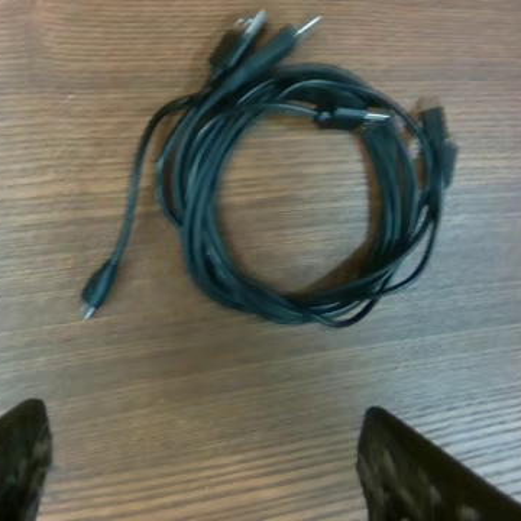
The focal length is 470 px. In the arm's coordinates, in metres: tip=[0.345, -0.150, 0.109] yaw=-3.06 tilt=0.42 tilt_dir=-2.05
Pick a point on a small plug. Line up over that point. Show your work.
Small plug: pixel (99, 287)
Where the gripper would land: (145, 308)
Error right in the picture: about -0.020 m
Error up in the picture: about 0.010 m
Picture right, in the arm's axes = (cos(yaw), sin(yaw)) = (cos(-3.06), sin(-3.06)) = (-0.997, -0.082)
Picture up, in the arm's axes = (-sin(yaw), cos(yaw)) = (0.082, -0.997)
Move = error right * picture right + error up * picture up = -0.020 * (-0.997, -0.082) + 0.010 * (0.082, -0.997) = (0.021, -0.008) m
New position = tip + move = (0.345, -0.150) + (0.021, -0.008) = (0.366, -0.158) m
Length of the move = sqrt(0.021^2 + (-0.008)^2) = 0.022 m
Lined up before the move (within 0.02 m)? 0.022 >= 0.02, so no
